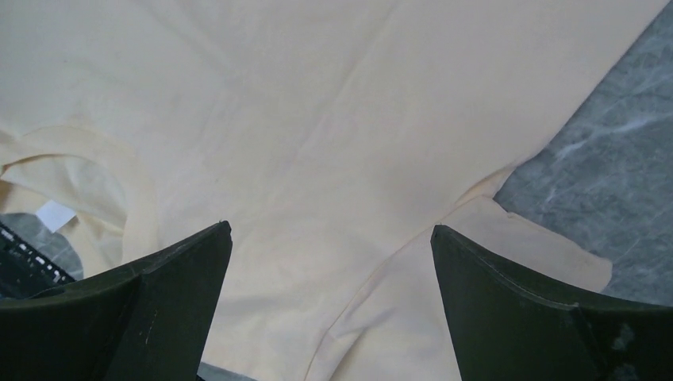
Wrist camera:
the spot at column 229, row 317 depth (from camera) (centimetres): 29
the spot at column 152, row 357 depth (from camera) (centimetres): 9
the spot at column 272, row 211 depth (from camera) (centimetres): 27
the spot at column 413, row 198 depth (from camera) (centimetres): 25
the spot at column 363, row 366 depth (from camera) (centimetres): 28
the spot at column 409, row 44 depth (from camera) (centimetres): 24
